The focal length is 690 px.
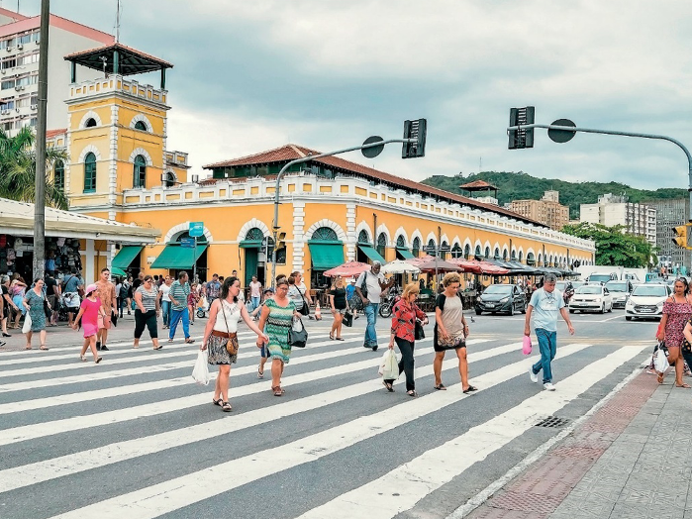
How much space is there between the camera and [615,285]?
1537 inches

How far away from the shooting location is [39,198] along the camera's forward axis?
56.3 ft

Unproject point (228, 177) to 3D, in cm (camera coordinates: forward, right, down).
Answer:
(4511, -766, -531)

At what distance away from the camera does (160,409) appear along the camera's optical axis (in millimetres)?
8530

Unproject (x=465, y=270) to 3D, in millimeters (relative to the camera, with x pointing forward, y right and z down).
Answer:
(37596, 6493, 618)

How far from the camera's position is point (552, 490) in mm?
5556

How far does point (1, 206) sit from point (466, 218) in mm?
35224

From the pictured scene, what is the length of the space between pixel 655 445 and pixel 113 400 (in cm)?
649

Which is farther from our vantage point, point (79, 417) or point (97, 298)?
point (97, 298)

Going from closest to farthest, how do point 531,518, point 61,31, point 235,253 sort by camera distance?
point 531,518 → point 235,253 → point 61,31

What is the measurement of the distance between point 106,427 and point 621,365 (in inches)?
401

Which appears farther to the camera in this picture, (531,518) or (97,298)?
(97,298)

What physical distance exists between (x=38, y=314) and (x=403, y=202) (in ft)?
99.5

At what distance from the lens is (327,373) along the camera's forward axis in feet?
38.5

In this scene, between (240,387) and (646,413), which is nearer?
(646,413)

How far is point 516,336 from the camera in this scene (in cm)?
2021

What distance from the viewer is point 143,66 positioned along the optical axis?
4551 cm

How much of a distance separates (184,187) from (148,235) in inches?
593

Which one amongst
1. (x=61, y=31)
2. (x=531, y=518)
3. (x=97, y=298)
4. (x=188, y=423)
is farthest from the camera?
(x=61, y=31)

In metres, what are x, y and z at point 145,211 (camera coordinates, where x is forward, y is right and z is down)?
(42.32, -12.26, -2.93)

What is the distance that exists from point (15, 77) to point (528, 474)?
260 ft

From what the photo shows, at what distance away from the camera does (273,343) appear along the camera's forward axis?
9.49 m

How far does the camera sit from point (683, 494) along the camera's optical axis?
17.5 ft
